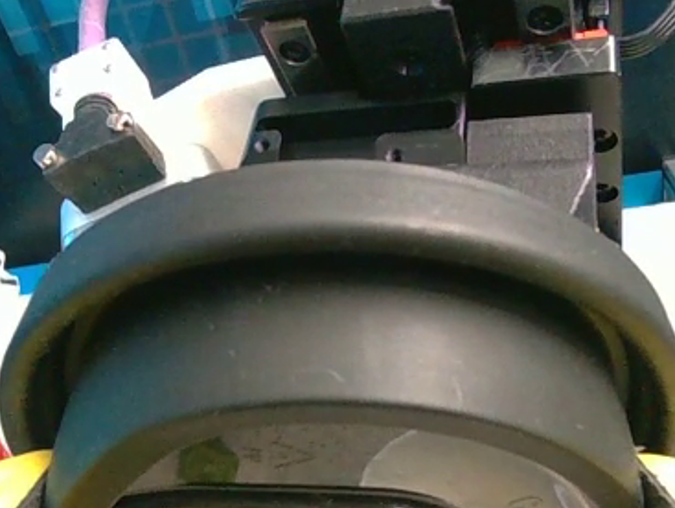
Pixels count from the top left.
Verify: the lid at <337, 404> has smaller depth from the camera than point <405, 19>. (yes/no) Yes.
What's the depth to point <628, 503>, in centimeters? It's 7.7 cm away.
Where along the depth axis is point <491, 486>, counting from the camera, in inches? Its depth is about 3.1 in.
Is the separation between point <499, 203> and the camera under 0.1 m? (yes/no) Yes.
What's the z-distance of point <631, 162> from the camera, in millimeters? That's 654 mm.
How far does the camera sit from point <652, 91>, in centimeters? 61.2 cm or so.
